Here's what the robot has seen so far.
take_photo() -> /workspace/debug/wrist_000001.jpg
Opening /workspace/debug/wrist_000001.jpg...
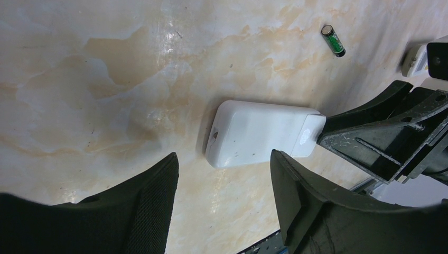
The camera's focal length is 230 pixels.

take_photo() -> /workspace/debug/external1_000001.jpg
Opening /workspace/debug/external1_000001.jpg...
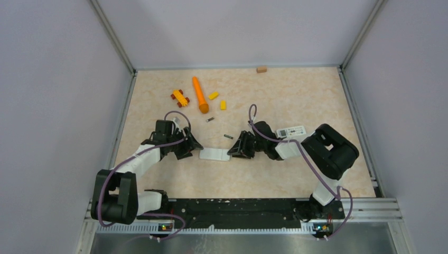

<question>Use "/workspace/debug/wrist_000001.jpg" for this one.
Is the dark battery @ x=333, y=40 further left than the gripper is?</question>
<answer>no</answer>
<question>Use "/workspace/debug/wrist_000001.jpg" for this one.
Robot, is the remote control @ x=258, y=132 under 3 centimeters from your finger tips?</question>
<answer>no</answer>
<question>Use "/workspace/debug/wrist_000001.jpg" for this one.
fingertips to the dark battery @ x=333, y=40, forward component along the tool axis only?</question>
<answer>12 centimeters</answer>
